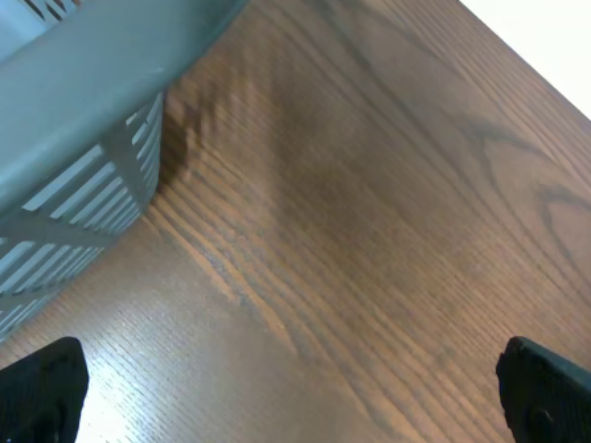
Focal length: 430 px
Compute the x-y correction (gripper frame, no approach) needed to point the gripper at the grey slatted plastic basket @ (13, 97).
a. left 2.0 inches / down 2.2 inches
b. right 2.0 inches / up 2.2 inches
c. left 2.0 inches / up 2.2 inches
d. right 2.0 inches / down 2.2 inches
c.
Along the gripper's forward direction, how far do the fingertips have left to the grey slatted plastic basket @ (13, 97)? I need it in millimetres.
11 millimetres
